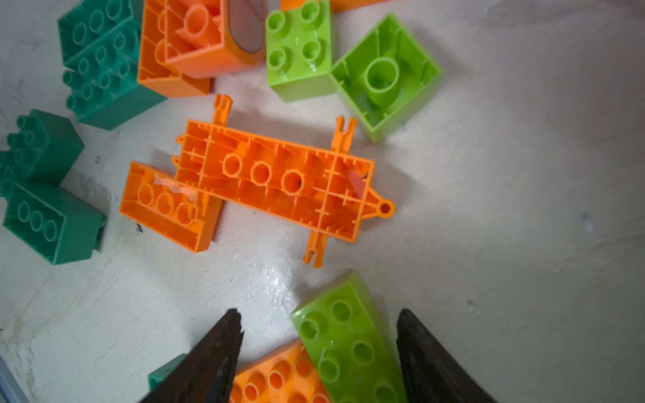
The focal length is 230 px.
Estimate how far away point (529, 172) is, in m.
0.093
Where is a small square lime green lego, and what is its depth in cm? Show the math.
Location: (299, 30)
Edges: (267, 51), (332, 50)
Size in pixels = √((332 − 267)² + (51 − 50)²) = 65 px
Actual size ≈ 3.0 cm
Depth = focal length × actual size / size in pixels = 230 × 3.0 / 65 = 10.6 cm
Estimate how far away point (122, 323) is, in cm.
15.6
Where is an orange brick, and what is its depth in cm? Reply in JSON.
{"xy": [281, 378], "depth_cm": 11.2}
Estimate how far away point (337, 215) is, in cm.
9.8
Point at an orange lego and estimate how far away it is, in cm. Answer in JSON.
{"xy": [169, 207], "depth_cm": 13.7}
